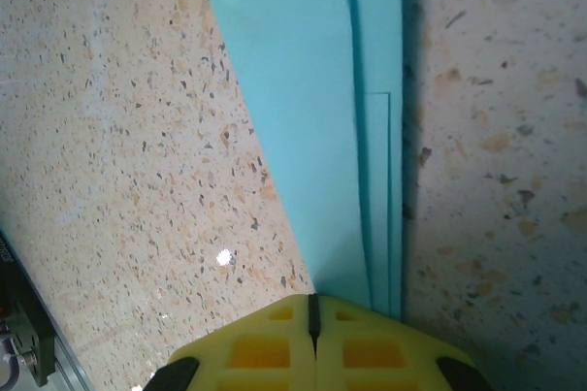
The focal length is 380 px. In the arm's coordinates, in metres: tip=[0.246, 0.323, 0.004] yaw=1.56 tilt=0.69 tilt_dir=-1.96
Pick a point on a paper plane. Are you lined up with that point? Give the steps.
Paper plane: pixel (291, 84)
Going straight down, the gripper lands at: (322, 313)
Error right in the picture ≈ -0.006 m
Error up in the picture ≈ 0.056 m
Picture right, in the arm's axes = (cos(yaw), sin(yaw)) = (cos(1.56), sin(1.56)) = (0.011, 1.000)
Picture up, in the arm's axes = (-sin(yaw), cos(yaw)) = (-1.000, 0.011)
Move = error right × picture right + error up × picture up = -0.006 × (0.011, 1.000) + 0.056 × (-1.000, 0.011) = (-0.056, -0.005) m
Goal = tip + move = (0.246, 0.323) + (-0.056, -0.005) = (0.190, 0.318) m
Distance to move = √((-0.056)² + (-0.005)²) = 0.056 m
Lined up (within 0.02 m)? 0.056 ≥ 0.02, so no
